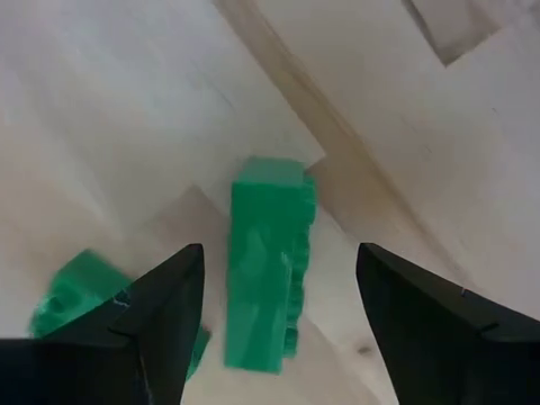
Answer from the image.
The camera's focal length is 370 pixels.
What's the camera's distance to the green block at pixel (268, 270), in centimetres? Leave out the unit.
10.9

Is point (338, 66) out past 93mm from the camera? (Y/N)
Y

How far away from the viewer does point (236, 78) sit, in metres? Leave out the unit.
0.126

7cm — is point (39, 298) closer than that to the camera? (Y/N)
N

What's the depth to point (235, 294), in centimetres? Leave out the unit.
11.2

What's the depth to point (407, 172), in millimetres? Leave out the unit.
129

